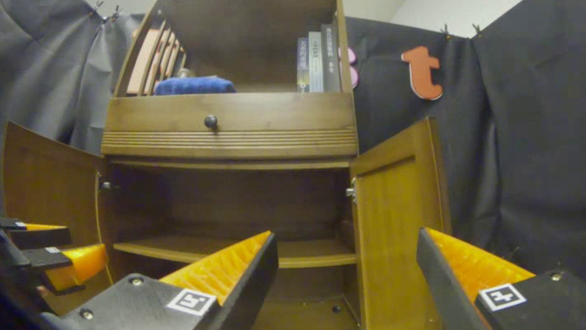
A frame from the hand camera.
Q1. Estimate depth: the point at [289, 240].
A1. Approximately 81 centimetres.

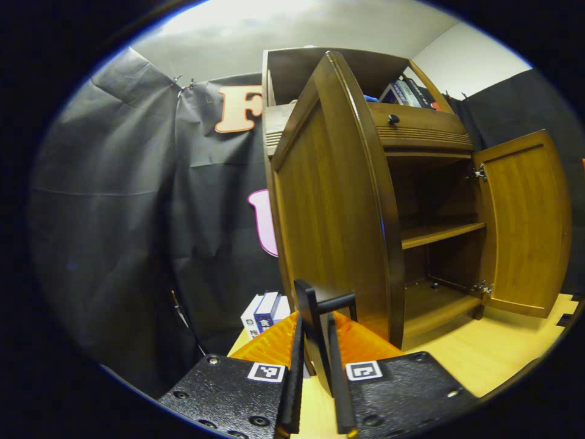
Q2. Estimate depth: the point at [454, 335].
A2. Approximately 32 centimetres.

